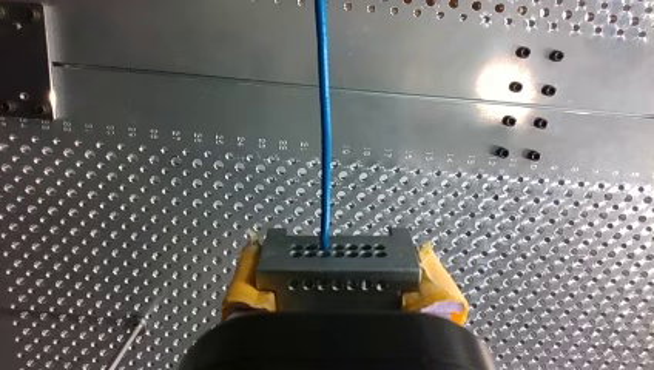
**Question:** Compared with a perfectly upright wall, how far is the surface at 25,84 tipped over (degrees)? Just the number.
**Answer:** 89

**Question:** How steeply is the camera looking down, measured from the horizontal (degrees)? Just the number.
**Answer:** 74

